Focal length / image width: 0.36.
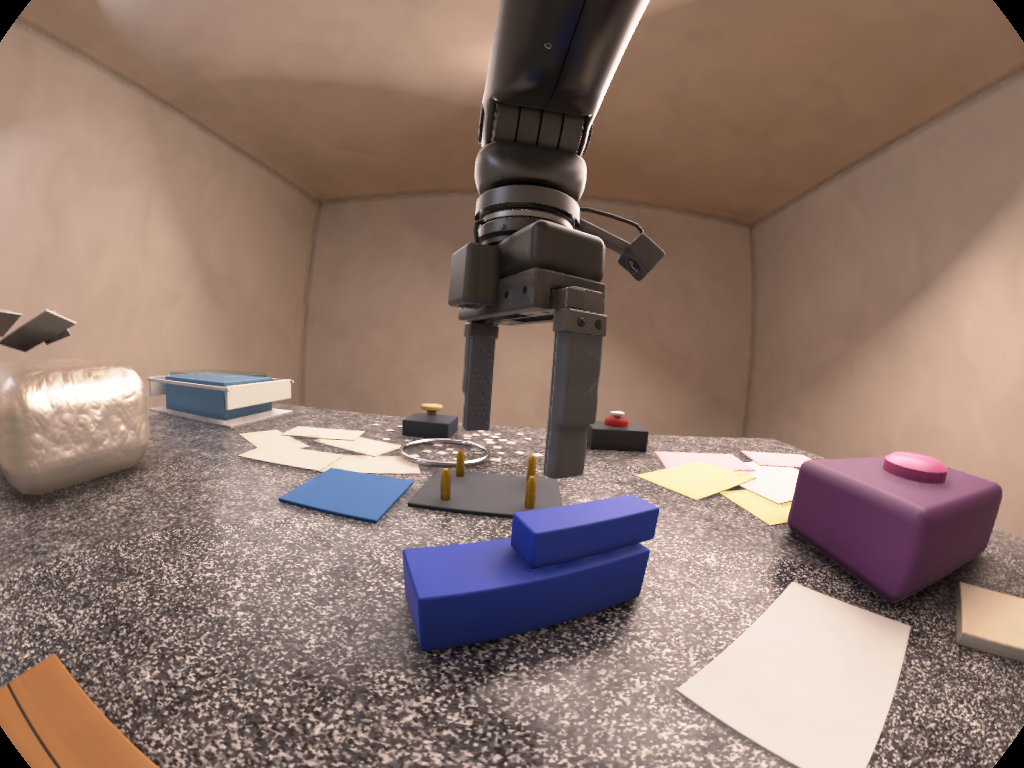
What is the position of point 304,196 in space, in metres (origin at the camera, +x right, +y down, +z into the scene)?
(-1.971, -1.781, 2.832)

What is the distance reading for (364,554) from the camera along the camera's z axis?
0.29 metres

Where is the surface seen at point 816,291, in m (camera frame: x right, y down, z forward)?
(2.224, -0.676, 2.012)

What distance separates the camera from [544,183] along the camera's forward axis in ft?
0.67

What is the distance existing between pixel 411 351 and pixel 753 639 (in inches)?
125.77

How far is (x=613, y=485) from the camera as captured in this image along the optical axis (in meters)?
0.52

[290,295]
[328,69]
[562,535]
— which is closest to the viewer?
[562,535]

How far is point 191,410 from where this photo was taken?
0.66 metres

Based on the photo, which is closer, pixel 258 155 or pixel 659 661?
pixel 659 661

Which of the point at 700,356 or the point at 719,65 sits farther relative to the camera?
the point at 700,356

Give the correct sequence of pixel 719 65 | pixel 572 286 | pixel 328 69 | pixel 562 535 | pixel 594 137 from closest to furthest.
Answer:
pixel 572 286
pixel 562 535
pixel 719 65
pixel 328 69
pixel 594 137

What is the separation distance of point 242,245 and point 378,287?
129.5cm

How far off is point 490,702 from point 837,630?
0.25 metres

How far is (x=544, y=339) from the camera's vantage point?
3081mm

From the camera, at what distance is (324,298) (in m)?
3.17

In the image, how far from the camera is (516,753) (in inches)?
4.39

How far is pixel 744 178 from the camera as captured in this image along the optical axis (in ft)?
6.79

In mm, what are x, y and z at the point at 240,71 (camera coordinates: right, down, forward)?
(-1426, -1641, 1065)

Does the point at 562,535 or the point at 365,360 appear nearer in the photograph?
the point at 562,535

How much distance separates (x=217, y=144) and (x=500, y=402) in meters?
3.08

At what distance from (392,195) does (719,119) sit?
2.80 meters

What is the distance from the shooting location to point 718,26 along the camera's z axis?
0.84 meters

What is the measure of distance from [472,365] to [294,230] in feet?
11.45
